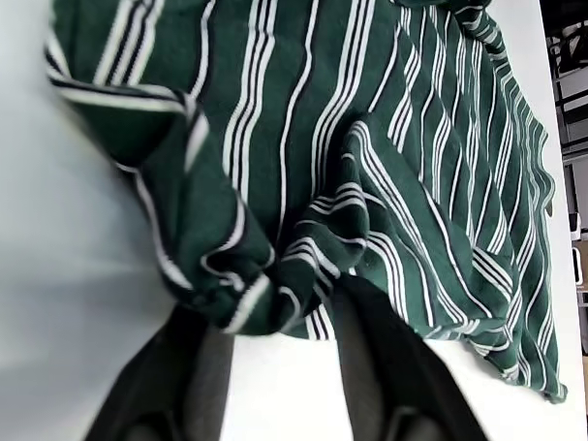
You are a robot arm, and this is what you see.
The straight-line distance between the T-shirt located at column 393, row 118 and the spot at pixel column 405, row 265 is 0.079 m.
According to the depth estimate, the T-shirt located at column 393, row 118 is 0.161 m from the camera.
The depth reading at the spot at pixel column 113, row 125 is 0.086 m.
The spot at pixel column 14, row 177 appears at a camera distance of 0.084 m.
